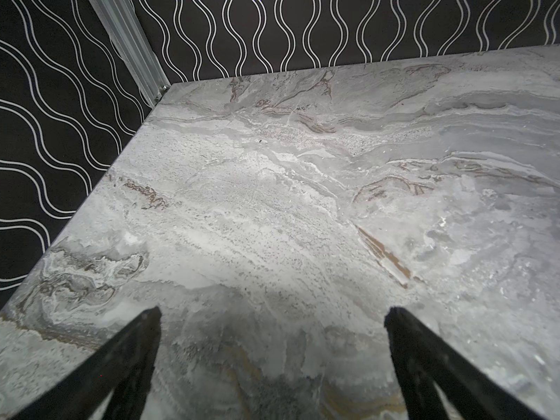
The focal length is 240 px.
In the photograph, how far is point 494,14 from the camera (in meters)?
0.317

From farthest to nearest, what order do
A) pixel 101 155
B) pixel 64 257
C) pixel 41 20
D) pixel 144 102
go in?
pixel 144 102 → pixel 101 155 → pixel 41 20 → pixel 64 257

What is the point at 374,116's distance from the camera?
26.2 cm

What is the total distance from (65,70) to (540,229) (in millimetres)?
500

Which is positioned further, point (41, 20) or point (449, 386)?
point (41, 20)

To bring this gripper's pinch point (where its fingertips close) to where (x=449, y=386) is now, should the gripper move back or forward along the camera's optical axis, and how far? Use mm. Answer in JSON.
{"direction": "back", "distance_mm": 31}

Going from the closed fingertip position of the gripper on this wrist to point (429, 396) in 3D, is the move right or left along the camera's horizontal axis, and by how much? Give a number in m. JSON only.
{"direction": "right", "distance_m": 0.050}

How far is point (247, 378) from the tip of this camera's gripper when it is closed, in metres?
0.063

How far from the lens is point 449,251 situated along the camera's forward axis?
165 mm

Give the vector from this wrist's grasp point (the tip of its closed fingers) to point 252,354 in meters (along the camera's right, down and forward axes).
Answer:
(-0.014, 0.035, 0.049)

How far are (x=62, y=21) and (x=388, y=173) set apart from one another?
427 mm

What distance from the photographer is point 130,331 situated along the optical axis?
0.075 metres

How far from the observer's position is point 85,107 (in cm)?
31.2

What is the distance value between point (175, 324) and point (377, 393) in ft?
0.416

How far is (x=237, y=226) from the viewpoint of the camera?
20.1 cm

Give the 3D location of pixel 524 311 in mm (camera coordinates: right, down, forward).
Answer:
(139, 54, 140)

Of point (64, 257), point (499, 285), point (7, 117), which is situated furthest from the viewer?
point (7, 117)

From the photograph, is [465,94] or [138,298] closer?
[138,298]

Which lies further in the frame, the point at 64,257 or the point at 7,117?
the point at 7,117

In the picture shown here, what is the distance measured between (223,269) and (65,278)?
0.445 feet

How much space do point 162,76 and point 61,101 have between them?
0.178 metres

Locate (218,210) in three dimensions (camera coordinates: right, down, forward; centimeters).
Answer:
(-5.7, 0.0, 21.4)

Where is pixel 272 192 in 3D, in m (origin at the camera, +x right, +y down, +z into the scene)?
(-0.007, -0.016, 0.217)

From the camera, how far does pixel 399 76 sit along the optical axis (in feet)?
1.000

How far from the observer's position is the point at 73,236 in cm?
21.8

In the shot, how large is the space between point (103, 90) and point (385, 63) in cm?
42.0

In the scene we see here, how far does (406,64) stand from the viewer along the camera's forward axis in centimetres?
32.1
